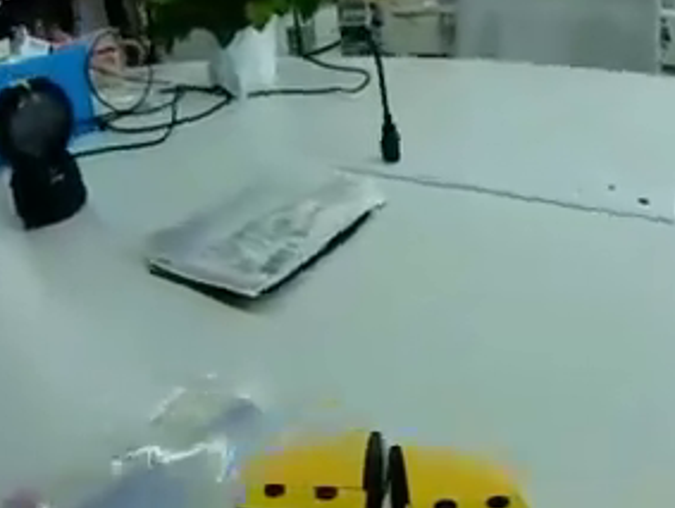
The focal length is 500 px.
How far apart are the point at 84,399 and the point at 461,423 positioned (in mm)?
184

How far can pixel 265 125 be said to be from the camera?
661 mm

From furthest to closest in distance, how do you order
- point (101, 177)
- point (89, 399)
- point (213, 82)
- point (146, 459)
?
point (213, 82) → point (101, 177) → point (89, 399) → point (146, 459)

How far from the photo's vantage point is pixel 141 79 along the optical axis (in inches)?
49.53

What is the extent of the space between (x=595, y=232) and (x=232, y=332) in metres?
0.239

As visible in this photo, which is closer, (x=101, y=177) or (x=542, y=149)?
(x=542, y=149)

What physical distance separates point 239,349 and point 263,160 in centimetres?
29.9

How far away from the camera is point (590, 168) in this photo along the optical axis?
1.307 ft

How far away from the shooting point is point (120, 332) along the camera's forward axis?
28.2 centimetres

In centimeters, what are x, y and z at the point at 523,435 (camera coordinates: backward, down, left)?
(-18.3, 7.4, -7.1)

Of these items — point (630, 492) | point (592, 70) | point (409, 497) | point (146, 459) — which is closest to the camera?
point (409, 497)

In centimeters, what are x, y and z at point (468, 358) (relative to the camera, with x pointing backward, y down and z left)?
(-22.8, 5.0, -6.0)

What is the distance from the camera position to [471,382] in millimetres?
214

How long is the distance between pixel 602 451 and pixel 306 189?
0.293 meters

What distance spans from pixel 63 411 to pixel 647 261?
341 millimetres

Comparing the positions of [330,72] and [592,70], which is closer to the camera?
[592,70]

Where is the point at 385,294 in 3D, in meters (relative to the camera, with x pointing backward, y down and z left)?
(-0.284, 0.023, -0.027)

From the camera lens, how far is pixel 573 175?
38.8cm

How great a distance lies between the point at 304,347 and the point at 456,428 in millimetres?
91

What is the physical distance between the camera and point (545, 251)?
298 millimetres

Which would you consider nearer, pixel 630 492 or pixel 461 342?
pixel 630 492

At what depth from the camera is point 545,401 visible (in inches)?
7.66

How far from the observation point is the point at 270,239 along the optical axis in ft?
1.086
